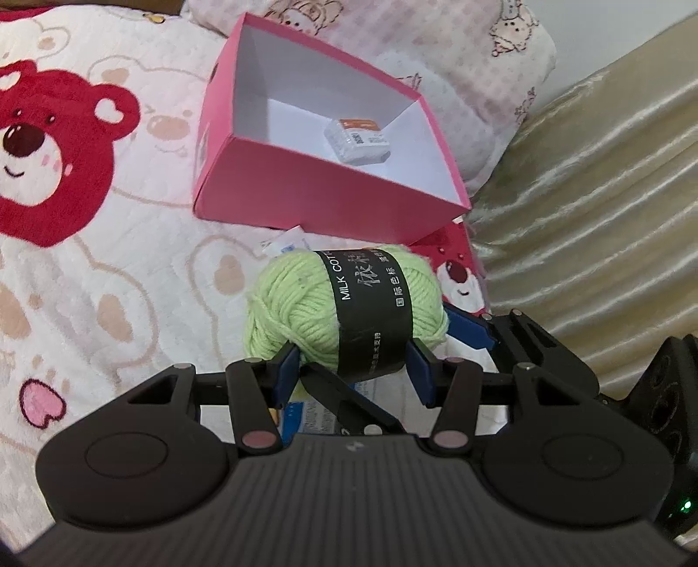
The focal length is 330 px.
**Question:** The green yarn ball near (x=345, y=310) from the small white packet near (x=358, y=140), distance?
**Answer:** 31.6 cm.

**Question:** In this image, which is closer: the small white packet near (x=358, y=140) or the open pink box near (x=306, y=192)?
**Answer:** The open pink box.

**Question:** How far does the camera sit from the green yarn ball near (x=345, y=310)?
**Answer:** 14.5 cm.

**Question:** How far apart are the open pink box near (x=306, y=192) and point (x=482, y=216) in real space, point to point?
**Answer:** 75.3 cm.

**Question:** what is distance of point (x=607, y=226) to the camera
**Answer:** 55.3 cm.

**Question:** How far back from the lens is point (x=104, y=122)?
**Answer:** 22.6 cm.

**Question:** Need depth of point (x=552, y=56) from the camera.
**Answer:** 42.5 cm.

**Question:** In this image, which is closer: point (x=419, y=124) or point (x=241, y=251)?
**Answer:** Point (x=241, y=251).

